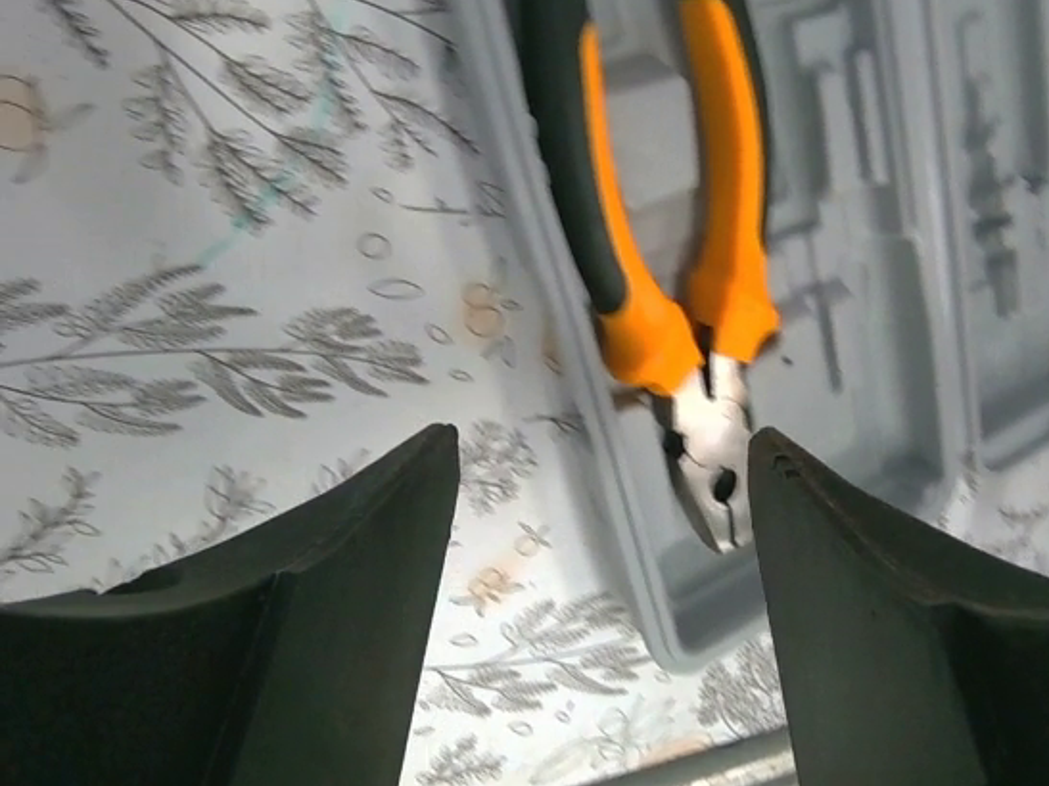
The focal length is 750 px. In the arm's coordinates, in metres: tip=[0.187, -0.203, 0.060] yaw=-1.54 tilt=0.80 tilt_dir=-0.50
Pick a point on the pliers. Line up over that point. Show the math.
Pliers: pixel (654, 351)
Going straight down, the gripper lands at: (510, 386)
Gap right in the image ≈ 0.028 m
Gap up in the image ≈ 0.011 m
Image right, in the arm's axes = (cos(yaw), sin(yaw)) = (cos(-1.54), sin(-1.54)) = (0.031, -1.000)
Image up, in the arm's axes = (-sin(yaw), cos(yaw)) = (1.000, 0.031)
Move = gap right × image right + gap up × image up = 0.028 × (0.031, -1.000) + 0.011 × (1.000, 0.031) = (0.012, -0.028) m
New position = tip + move = (0.187, -0.203) + (0.012, -0.028) = (0.199, -0.231) m
Distance to move = √(0.012² + (-0.028)²) = 0.030 m
Already lined up (within 0.02 m)? 0.030 ≥ 0.02, so no
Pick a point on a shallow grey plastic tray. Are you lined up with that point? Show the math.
Shallow grey plastic tray: pixel (973, 96)
Going straight down, the gripper lands at: (510, 386)
Gap right in the image ≈ 0.154 m
Gap up in the image ≈ 0.080 m
Image right, in the arm's axes = (cos(yaw), sin(yaw)) = (cos(-1.54), sin(-1.54)) = (0.031, -1.000)
Image up, in the arm's axes = (-sin(yaw), cos(yaw)) = (1.000, 0.031)
Move = gap right × image right + gap up × image up = 0.154 × (0.031, -1.000) + 0.080 × (1.000, 0.031) = (0.085, -0.152) m
New position = tip + move = (0.187, -0.203) + (0.085, -0.152) = (0.272, -0.355) m
Distance to move = √(0.085² + (-0.152)²) = 0.174 m
Lined up (within 0.02 m)? 0.174 ≥ 0.02, so no
